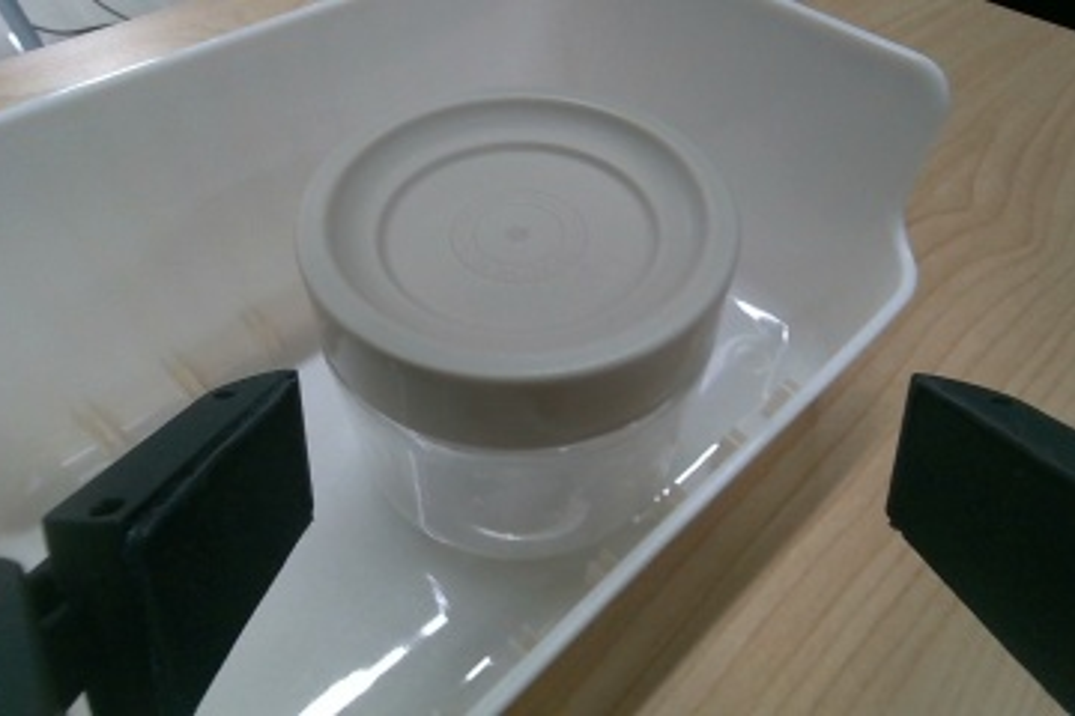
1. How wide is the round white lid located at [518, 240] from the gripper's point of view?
I'd put it at 71mm.
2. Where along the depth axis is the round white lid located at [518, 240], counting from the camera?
Somewhere near 118mm.
